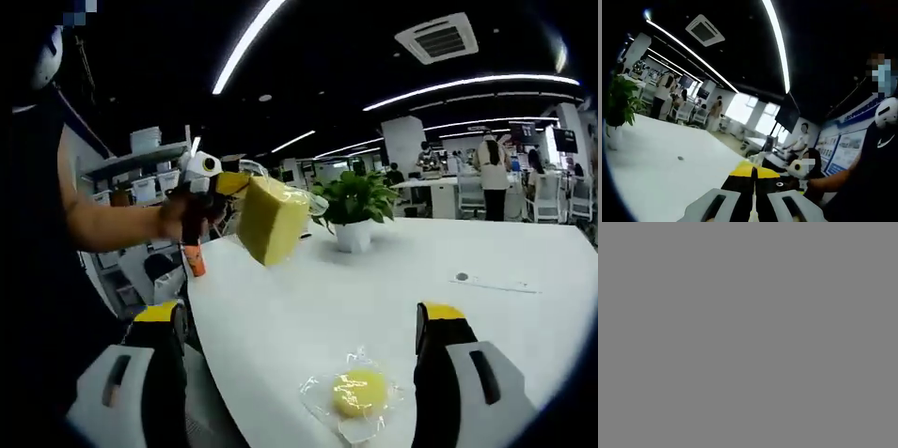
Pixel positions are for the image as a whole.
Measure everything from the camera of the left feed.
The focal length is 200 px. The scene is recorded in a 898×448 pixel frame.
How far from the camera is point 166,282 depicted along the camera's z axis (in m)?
1.017

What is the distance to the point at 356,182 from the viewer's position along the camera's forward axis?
684 millimetres

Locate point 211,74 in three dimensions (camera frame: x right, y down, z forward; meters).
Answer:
(-1.201, -2.063, 1.947)

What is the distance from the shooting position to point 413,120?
172.49 inches

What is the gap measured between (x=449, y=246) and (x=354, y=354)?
0.558m

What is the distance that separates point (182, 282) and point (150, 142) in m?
1.793

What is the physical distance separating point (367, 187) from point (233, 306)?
0.615 meters

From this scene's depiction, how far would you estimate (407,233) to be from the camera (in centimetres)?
81.6

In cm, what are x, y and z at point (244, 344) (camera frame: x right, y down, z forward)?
(-12.5, 27.5, 37.9)

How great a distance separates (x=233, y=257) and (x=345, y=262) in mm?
617

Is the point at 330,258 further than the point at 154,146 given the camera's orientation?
No

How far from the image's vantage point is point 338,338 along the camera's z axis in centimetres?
35.5

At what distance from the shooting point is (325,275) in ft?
2.114

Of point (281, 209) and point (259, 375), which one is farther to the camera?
point (259, 375)

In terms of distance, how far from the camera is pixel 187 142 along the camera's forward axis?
5.971ft

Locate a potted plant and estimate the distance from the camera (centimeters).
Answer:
(352, 207), 69.3 centimeters

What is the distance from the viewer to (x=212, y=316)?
1.647 ft

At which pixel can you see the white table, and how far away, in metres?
(392, 300), 0.426 metres

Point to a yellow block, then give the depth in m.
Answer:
(272, 218), 0.200 m

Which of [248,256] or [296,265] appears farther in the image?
[248,256]
